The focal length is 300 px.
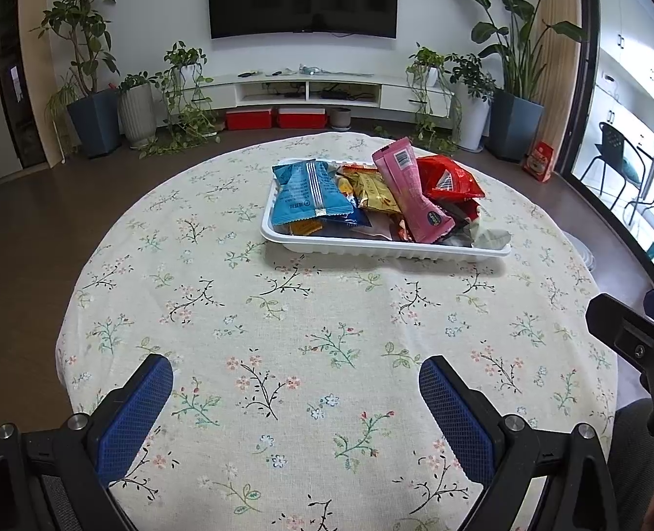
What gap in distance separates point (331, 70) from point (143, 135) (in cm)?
164.3

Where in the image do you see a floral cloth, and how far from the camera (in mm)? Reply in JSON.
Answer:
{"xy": [305, 340], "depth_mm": 234}

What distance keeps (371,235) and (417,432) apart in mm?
207

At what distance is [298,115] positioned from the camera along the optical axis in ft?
7.020

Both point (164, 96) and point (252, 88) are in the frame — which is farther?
point (252, 88)

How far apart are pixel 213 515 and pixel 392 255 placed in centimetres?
27.8

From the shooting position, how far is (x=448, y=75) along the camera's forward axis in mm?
1952

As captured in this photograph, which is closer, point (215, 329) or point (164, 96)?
point (215, 329)

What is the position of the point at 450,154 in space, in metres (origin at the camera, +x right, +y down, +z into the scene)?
(0.954, -0.841, 2.041)

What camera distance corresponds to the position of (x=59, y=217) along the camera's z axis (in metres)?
1.316

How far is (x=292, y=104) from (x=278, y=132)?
262mm

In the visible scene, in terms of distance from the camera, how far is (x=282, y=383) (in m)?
0.204

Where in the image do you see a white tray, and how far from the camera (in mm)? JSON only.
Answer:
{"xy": [383, 249], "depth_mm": 286}

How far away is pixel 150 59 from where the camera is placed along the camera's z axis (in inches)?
69.31

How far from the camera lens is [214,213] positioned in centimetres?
35.9

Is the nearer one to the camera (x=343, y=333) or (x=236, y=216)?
(x=343, y=333)

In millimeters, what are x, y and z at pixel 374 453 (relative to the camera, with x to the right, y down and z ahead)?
(34, 122, 167)

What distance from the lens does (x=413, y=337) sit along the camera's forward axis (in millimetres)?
241

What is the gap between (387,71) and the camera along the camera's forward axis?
2.095 m
